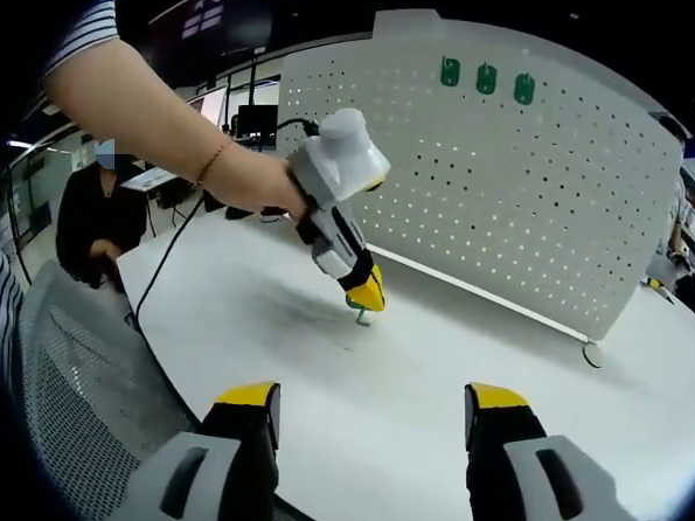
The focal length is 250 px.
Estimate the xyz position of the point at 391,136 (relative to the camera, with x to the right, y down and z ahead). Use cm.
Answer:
(6.3, -18.9, 33.5)

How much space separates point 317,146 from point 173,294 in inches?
11.83

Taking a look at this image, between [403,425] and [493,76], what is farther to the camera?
[493,76]

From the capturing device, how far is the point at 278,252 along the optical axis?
0.420 metres

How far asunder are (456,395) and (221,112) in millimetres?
852

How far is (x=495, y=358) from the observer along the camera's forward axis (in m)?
0.244

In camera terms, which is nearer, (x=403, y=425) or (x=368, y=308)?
(x=403, y=425)

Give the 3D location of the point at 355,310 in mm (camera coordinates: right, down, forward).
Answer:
(10, 63, 311)

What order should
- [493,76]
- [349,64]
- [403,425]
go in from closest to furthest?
1. [403,425]
2. [493,76]
3. [349,64]

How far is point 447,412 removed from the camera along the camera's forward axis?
0.189 meters

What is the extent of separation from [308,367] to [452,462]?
0.551 feet

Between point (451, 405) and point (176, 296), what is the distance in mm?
382

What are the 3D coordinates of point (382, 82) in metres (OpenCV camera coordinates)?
(0.046, -0.272, 0.302)

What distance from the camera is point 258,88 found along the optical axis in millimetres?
4003

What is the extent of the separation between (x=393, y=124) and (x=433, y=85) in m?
0.088

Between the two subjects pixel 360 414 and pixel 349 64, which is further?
pixel 349 64

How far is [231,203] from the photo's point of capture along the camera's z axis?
210 mm

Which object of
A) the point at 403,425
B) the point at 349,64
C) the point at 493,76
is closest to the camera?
the point at 403,425

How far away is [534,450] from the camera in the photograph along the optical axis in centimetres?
3.7

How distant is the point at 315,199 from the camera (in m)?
0.203

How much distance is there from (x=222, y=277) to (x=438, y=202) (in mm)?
345

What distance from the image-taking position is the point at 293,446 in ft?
0.523

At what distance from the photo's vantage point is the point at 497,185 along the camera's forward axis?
0.274 meters
